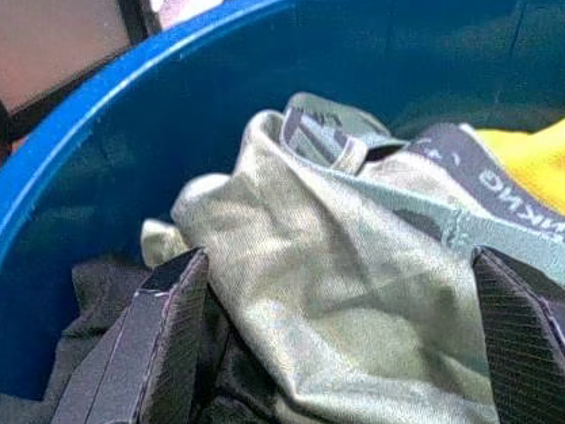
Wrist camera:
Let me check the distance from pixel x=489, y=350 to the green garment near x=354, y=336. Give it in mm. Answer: Around 44 millimetres.
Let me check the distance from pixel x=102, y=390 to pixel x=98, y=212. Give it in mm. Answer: Around 103 millimetres.
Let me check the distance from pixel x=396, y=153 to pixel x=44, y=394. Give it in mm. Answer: Around 133 millimetres.
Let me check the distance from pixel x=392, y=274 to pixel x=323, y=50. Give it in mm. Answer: Around 112 millimetres.
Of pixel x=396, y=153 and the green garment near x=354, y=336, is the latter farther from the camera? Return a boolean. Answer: false
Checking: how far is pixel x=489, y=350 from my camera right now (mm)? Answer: It's about 107 millimetres away.
